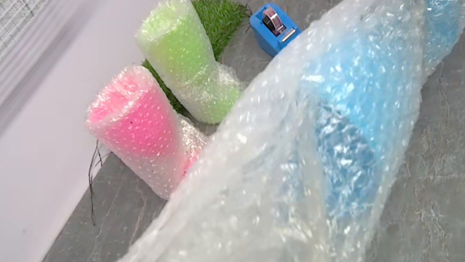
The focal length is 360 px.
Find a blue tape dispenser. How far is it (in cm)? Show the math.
Pixel: (277, 31)
Endpoints: (257, 40), (286, 14)
Span in the image = √((286 - 257)² + (40 - 14)²) = 39 px
Physical span ≈ 6.1 cm
Depth = focal length × physical span / span in the image = 360 × 6.1 / 39 = 56.3 cm
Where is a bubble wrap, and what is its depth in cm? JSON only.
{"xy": [174, 43], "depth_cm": 48.5}
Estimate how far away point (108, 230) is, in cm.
59.2
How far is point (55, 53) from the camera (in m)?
0.644
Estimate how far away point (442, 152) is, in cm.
38.5
